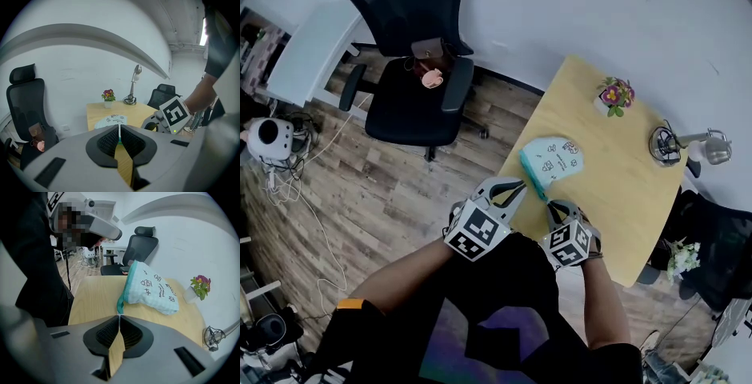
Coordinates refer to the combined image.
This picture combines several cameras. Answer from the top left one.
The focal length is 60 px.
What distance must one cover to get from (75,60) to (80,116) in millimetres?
669

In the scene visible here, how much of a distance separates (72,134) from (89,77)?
2.867 feet

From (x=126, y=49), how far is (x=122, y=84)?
578 mm

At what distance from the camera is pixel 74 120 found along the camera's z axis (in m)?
0.596

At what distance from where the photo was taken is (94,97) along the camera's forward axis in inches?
27.08

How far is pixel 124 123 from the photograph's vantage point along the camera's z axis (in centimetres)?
24.3

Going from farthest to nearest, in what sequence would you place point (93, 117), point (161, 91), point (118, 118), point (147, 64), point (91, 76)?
point (147, 64) → point (161, 91) → point (91, 76) → point (93, 117) → point (118, 118)

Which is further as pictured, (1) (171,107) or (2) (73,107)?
(2) (73,107)

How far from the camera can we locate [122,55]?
29.22 inches

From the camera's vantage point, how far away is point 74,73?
1.563ft

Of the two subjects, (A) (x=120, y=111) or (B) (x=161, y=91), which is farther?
(B) (x=161, y=91)

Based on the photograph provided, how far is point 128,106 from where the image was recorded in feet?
1.874

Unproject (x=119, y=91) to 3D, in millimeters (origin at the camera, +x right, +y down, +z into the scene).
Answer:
(-7, -79, 894)

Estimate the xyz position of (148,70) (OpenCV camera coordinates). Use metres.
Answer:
(0.661, -0.614, 1.185)

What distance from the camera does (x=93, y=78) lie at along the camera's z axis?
61.7 cm

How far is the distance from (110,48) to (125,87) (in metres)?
0.626

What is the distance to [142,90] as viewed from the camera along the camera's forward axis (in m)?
1.231
